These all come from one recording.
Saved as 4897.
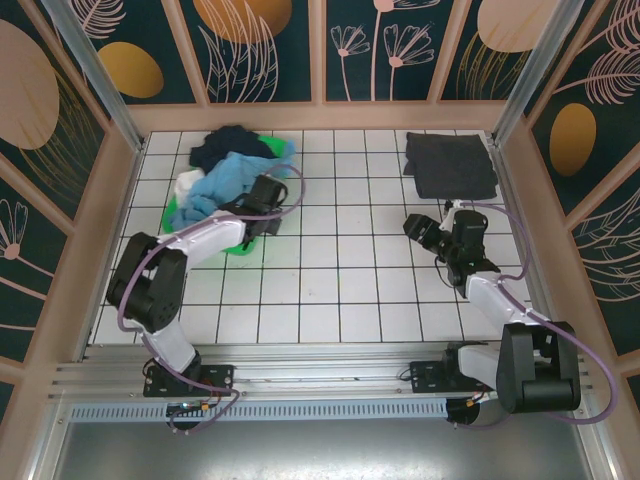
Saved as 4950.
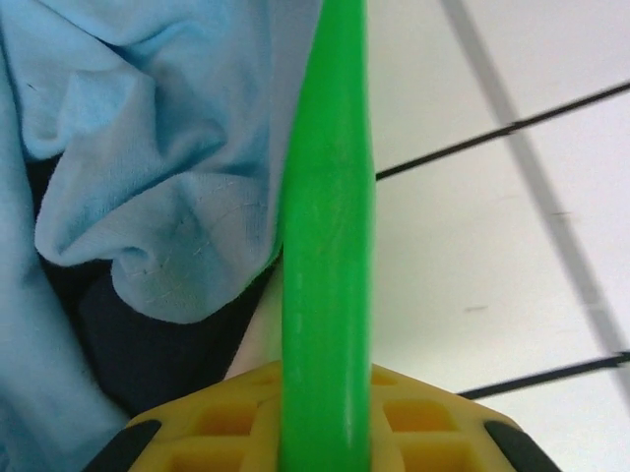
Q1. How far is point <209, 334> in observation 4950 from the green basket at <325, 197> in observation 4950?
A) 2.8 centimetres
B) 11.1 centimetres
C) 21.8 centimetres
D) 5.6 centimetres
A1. B

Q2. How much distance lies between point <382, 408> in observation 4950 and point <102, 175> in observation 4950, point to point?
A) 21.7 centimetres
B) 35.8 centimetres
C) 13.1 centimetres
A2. C

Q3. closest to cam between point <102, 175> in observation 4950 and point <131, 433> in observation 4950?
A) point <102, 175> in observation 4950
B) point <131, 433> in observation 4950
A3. B

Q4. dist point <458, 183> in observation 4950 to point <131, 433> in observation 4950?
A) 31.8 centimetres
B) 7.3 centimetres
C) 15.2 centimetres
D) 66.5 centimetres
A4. C

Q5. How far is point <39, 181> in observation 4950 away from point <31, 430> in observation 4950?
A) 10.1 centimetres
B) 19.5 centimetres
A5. A

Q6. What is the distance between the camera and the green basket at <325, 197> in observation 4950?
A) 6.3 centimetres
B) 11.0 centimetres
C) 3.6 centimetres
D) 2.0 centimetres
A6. A

